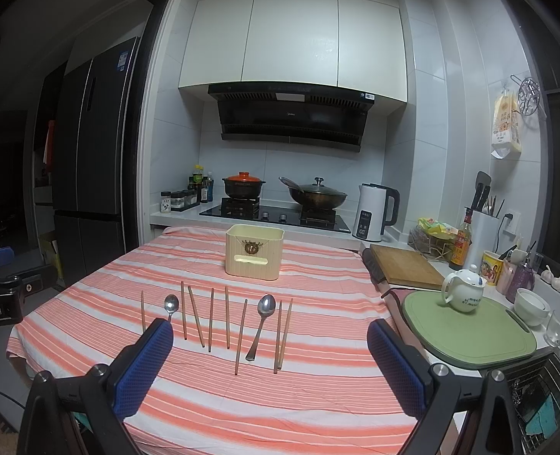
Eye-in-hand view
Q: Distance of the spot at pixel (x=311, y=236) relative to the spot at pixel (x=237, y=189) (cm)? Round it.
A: 51 centimetres.
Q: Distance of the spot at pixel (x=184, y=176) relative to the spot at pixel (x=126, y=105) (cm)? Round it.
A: 62 centimetres.
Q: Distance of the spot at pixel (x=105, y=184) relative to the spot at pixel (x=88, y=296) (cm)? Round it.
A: 86 centimetres.
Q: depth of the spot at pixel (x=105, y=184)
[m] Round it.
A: 1.02 metres.
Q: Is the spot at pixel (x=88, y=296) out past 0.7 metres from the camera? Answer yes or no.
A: No.
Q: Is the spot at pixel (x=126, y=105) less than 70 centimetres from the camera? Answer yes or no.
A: No.
